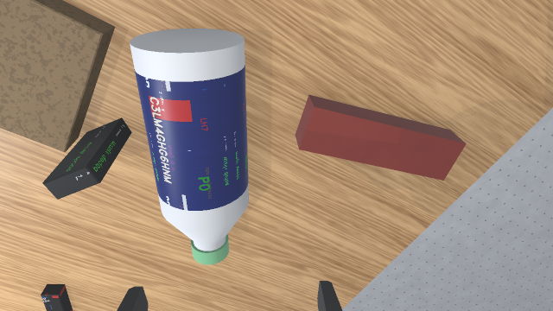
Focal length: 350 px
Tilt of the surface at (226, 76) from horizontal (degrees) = 44
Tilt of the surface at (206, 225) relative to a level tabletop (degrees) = 7
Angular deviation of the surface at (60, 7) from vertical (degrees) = 0
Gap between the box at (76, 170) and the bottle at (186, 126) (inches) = 0.9
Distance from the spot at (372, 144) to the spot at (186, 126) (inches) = 5.4
